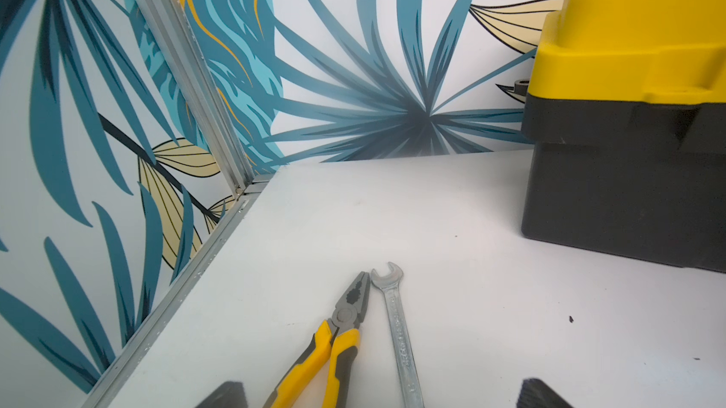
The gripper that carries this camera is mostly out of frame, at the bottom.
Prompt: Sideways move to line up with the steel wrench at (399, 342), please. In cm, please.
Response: right by 1.4 cm

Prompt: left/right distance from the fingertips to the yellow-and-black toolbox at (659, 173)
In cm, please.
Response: right by 19.0 cm

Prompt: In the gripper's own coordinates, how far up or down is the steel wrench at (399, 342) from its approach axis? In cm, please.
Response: down by 8.1 cm

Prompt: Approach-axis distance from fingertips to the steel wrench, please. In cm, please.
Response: 9.4 cm

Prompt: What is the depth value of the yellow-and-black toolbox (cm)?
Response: 19.5 cm

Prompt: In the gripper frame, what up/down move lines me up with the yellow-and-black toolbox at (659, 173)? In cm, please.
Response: up by 3.1 cm

